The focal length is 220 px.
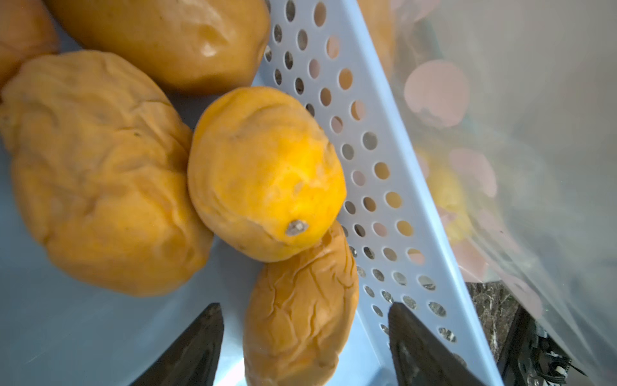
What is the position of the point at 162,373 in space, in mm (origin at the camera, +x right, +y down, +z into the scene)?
(-40, 48, 61)

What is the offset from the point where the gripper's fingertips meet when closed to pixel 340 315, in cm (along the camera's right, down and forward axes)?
(1.5, 0.1, 0.1)

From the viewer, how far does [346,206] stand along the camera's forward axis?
0.14 metres

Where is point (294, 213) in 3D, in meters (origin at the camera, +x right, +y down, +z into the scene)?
(-0.004, 0.007, 0.072)

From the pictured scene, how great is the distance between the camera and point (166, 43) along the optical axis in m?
0.09

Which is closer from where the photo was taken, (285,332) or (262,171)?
(262,171)

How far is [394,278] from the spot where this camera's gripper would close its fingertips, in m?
0.06

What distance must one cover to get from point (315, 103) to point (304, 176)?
0.07m

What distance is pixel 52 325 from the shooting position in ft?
0.30

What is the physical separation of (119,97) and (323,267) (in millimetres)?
98

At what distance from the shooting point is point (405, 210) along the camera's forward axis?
0.10 meters

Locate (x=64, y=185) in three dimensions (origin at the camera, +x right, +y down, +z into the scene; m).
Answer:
(-0.074, -0.002, 0.067)

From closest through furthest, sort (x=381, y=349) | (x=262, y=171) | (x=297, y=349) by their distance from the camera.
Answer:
(x=262, y=171), (x=297, y=349), (x=381, y=349)

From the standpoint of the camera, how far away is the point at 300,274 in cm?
9.8

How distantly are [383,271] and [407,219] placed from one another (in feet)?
0.14

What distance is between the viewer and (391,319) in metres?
0.09

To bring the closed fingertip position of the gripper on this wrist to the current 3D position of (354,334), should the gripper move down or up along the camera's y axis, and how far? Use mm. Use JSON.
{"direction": "down", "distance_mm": 51}

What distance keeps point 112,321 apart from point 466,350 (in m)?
0.17

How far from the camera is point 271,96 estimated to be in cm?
7.7

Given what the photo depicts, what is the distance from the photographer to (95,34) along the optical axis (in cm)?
8.1

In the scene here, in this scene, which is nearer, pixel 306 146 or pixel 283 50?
pixel 306 146

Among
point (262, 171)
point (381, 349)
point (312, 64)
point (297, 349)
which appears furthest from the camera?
point (381, 349)

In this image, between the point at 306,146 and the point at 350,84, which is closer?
the point at 306,146

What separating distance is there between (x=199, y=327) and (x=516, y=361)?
395 millimetres

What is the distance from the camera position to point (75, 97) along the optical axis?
67mm

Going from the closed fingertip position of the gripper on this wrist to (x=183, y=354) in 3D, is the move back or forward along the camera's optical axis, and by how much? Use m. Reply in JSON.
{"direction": "back", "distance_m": 0.028}

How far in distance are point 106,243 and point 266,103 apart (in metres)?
0.07
